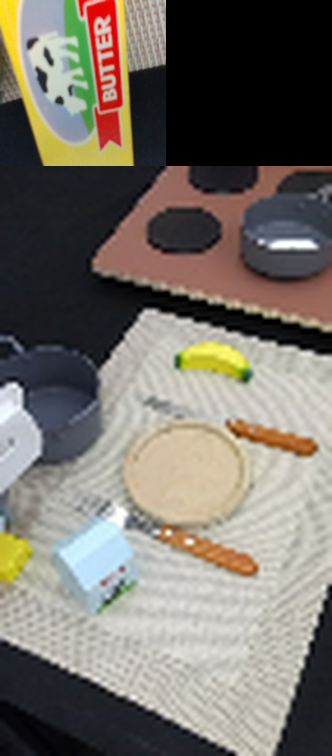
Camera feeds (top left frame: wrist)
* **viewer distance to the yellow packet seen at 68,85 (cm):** 5.1
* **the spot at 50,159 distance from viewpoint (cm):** 6.2
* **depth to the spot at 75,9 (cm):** 4.4
